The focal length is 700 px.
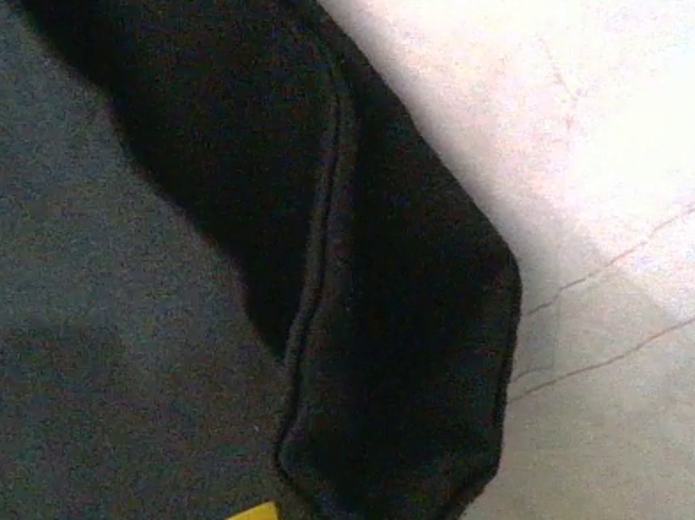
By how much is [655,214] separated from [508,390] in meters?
0.03

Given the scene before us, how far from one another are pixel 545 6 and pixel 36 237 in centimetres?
13.2

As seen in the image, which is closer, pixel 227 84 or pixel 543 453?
pixel 543 453

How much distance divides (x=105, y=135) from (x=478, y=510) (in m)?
0.10

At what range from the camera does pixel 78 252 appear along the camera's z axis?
6.17 inches

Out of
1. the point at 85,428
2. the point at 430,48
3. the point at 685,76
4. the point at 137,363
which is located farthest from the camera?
the point at 85,428

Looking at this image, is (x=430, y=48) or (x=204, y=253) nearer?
(x=430, y=48)

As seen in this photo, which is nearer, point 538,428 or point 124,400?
point 538,428

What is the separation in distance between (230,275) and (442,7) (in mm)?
57

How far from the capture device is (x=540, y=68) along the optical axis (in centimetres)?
9.1

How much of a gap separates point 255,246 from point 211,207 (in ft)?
0.04

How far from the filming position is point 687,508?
0.09 m

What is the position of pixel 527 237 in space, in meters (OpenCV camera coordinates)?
(0.024, -0.003, 0.095)

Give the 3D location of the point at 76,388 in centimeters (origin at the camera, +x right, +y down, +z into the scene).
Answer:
(-6.9, 3.3, 17.4)

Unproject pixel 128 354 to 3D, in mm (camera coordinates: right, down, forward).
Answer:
(-49, 21, 151)

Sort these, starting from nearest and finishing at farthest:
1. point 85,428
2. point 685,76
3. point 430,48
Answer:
point 685,76
point 430,48
point 85,428

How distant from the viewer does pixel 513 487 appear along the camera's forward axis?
10.0cm

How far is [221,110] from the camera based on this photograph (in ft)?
0.40

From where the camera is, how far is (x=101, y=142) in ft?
0.45

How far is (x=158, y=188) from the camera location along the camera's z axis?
0.13 meters

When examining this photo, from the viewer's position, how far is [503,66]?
0.09 meters

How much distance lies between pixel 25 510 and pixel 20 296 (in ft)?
0.23

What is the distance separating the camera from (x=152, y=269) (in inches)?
5.43
